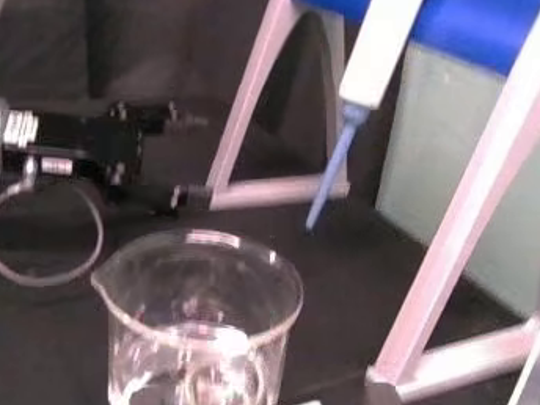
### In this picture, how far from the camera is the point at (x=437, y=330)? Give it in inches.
19.4

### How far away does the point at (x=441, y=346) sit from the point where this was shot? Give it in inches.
18.7

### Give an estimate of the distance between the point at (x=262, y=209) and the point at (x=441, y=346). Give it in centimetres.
23.1

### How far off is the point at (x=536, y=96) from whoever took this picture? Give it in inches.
13.1

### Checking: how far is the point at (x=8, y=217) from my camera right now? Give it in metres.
0.533

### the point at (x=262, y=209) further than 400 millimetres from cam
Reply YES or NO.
YES

